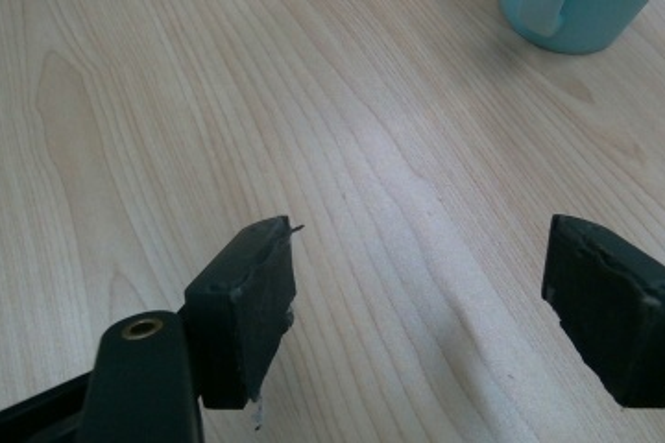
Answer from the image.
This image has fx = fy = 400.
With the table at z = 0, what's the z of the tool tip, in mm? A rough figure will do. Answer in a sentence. The drop is 50 millimetres.
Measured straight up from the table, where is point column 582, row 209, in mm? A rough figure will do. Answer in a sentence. It's 0 millimetres up.
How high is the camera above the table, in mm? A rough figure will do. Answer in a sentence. The camera is at 156 millimetres.
